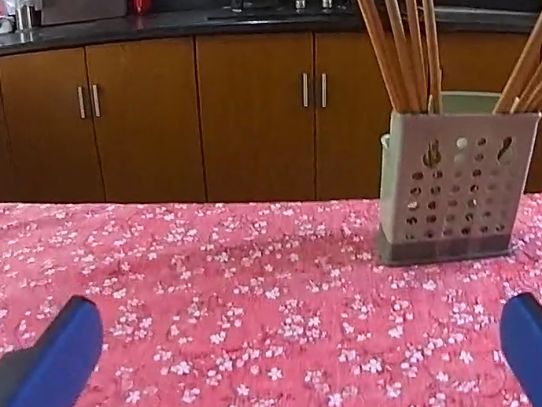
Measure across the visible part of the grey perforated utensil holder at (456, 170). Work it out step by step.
True span ≈ 15.2 cm
Edge pixels: (454, 259), (463, 93)
Span in the image = √((463 - 454)² + (259 - 93)²) = 166 px
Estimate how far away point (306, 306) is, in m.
0.365
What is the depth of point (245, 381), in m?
0.290
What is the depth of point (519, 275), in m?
0.390
